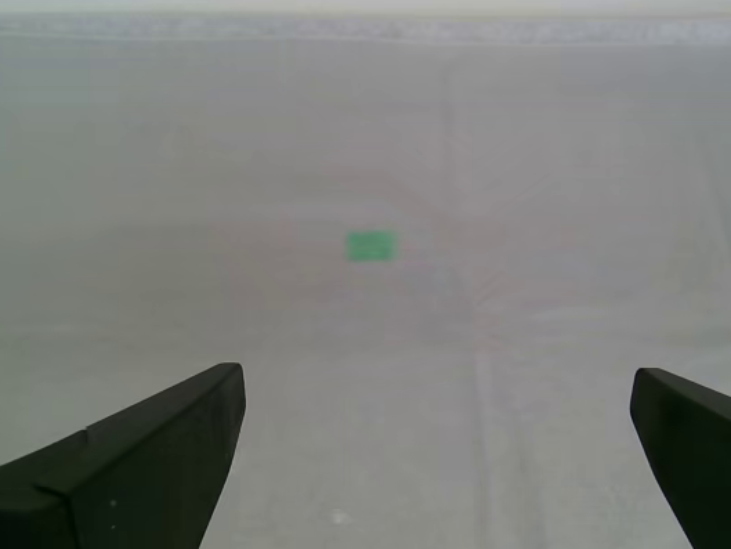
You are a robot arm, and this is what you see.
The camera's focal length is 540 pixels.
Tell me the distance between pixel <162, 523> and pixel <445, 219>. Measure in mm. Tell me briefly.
Around 272 mm.
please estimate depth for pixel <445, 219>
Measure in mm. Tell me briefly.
It's 328 mm away.
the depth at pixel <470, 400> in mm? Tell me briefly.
I'd estimate 281 mm.
